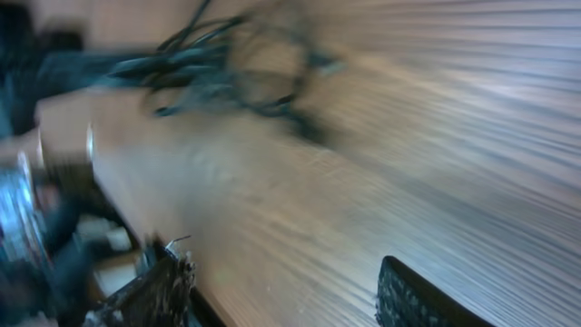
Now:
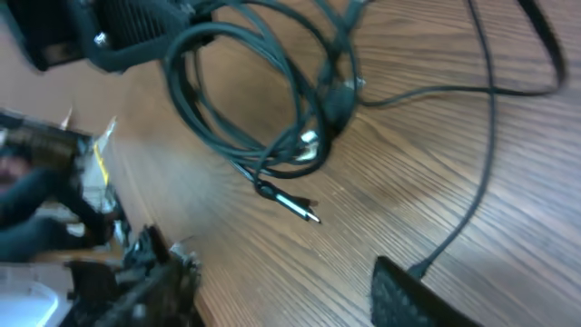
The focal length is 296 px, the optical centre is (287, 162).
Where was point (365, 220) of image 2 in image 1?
[365, 187]
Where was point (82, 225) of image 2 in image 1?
[122, 230]
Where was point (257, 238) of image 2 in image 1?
[250, 230]
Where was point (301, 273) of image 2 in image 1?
[307, 265]
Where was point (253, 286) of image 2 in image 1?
[261, 285]
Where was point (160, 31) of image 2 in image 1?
moved
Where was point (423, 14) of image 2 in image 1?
out of view
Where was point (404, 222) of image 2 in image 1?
[417, 180]
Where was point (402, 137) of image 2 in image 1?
[388, 59]
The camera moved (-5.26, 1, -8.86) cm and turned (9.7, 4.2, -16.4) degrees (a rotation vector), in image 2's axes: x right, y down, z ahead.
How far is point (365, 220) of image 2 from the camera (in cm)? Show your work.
Same point in image 1: (365, 187)
Lens distortion: small
Corrected for the turn = (365, 187) rotated by (-9.7, -4.2, 16.4) degrees = (327, 256)
Disparity in x = 327 - 365 = -38 px
Pixels from centre = 327 - 287 = 40 px
Depth = (focal length * move right - pixels from centre * move ahead) / disparity = (296 * (-5.26) - 40 * (-8.86)) / (-38) = (-1556.96 - (-354.4)) / (-38) = -1202.56 / (-38) = 31.6 cm
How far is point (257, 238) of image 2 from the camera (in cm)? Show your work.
Same point in image 1: (250, 230)
Lens distortion: small
Corrected for the turn = (250, 230) rotated by (-9.7, -4.2, 16.4) degrees = (199, 268)
Disparity in x = 199 - 257 = -58 px
Pixels from centre = 199 - 287 = -88 px
Depth = (focal length * move right - pixels from centre * move ahead) / disparity = (296 * (-5.26) - (-88) * (-8.86)) / (-58) = (-1556.96 - 779.68) / (-58) = -2336.64 / (-58) = 40.3 cm
